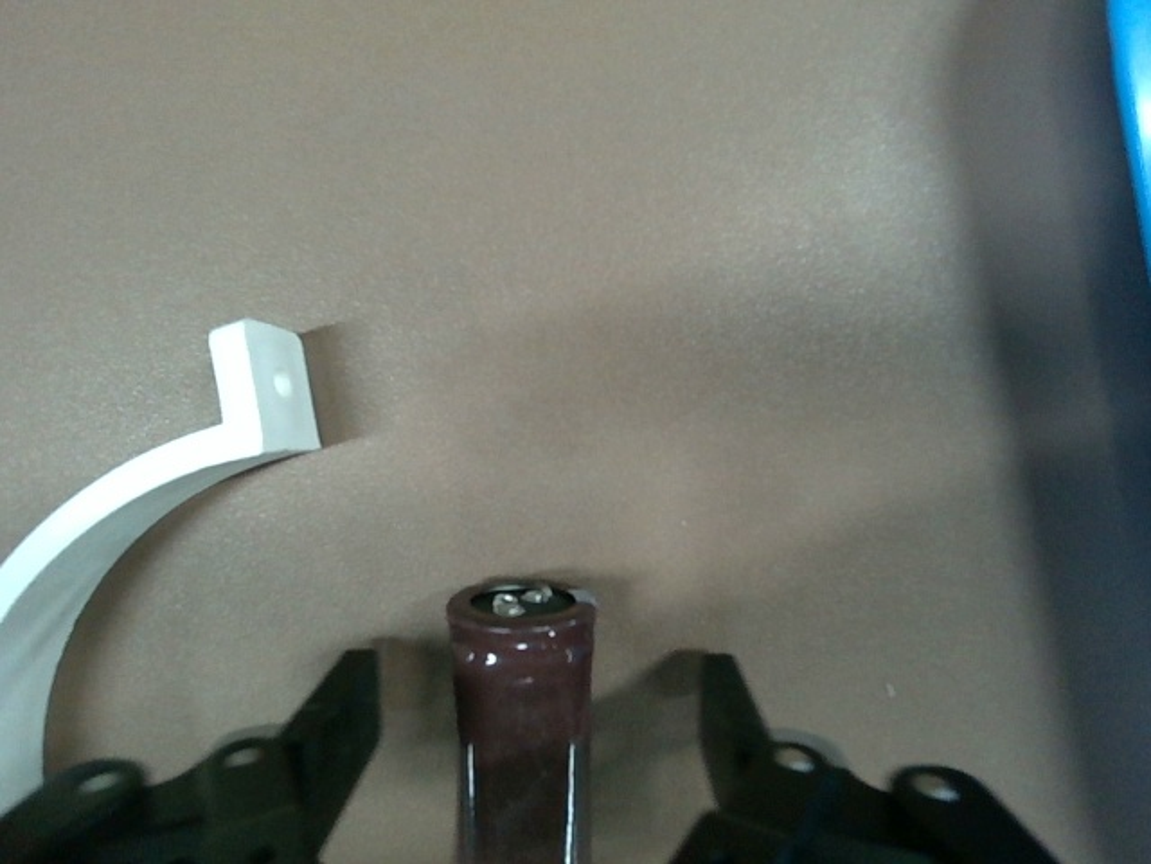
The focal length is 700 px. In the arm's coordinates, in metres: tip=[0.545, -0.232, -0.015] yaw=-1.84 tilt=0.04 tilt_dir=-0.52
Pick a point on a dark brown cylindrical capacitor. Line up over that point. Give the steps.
Dark brown cylindrical capacitor: pixel (522, 638)
Spot straight below the gripper: (537, 703)
Gap right in the picture ~ 0.000 m
Gap up in the picture ~ 0.027 m
Picture right, in the arm's axes = (cos(yaw), sin(yaw)) = (cos(-1.84), sin(-1.84)) = (-0.266, -0.964)
Picture up, in the arm's axes = (-sin(yaw), cos(yaw)) = (0.964, -0.266)
Move = gap right * picture right + gap up * picture up = 0.000 * (-0.266, -0.964) + 0.027 * (0.964, -0.266) = (0.026, -0.007) m
Target = tip + move = (0.545, -0.232) + (0.026, -0.007) = (0.571, -0.239) m
Length of the move = sqrt(0.026**2 + (-0.007)**2) = 0.027 m
Lined up before moving (within 0.02 m)? 0.027 >= 0.02, so no
